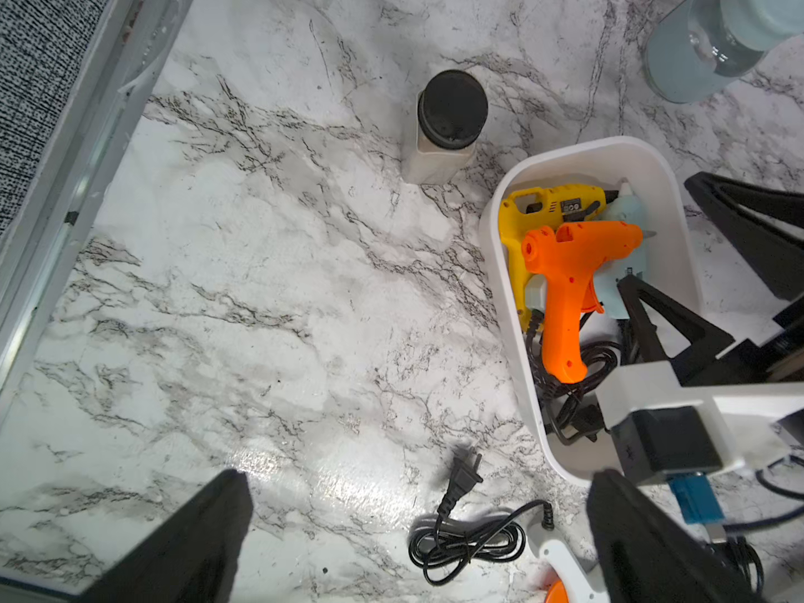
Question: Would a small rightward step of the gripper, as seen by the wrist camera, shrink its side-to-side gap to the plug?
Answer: yes

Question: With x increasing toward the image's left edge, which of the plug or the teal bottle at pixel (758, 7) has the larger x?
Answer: the plug

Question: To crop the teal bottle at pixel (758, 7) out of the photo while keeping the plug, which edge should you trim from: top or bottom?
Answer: top

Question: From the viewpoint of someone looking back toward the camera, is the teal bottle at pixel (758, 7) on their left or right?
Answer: left

